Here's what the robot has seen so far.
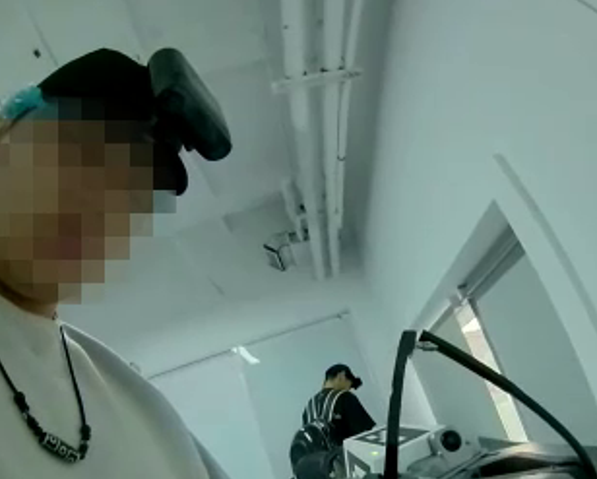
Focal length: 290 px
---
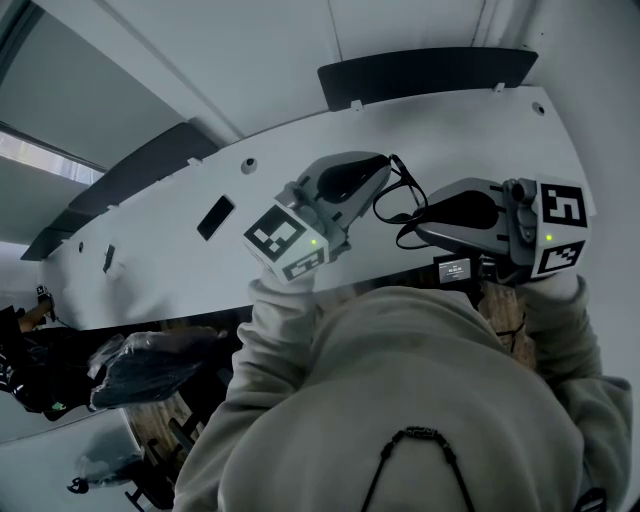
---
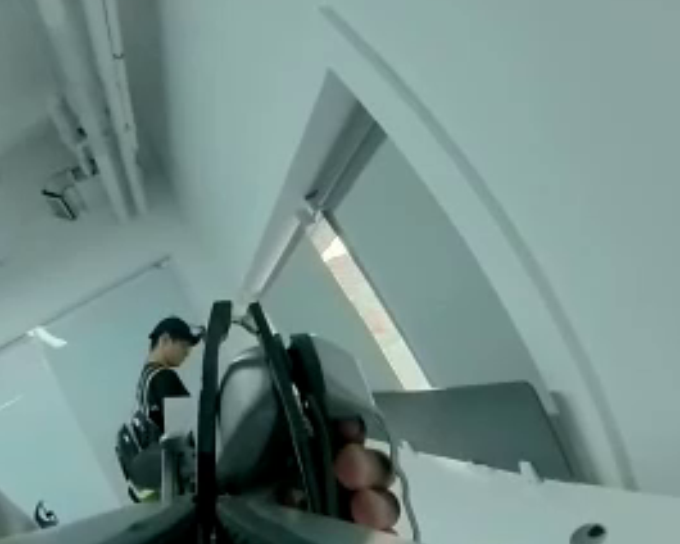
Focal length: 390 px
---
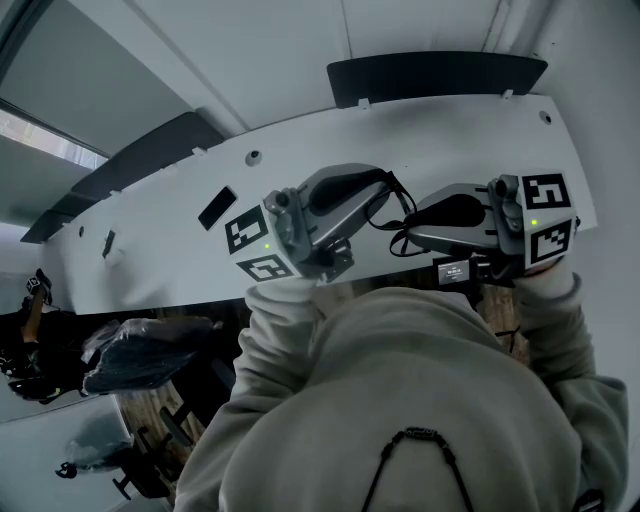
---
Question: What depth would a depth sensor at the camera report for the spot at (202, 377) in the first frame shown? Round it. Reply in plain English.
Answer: The depth at the spot at (202, 377) in the first frame shown is 2.5 metres.

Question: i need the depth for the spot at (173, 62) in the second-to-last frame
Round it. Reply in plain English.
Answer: The range from the camera to the spot at (173, 62) in the second-to-last frame is 1.6 metres.

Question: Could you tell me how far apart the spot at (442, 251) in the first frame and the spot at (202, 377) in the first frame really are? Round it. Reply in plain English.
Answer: A string stretched from the spot at (442, 251) in the first frame to the spot at (202, 377) in the first frame would measure 2.3 metres.

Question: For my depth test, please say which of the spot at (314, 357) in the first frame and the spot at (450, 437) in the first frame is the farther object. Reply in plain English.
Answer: Of the two, the spot at (314, 357) in the first frame and the spot at (450, 437) in the first frame, the farther is the spot at (314, 357) in the first frame.

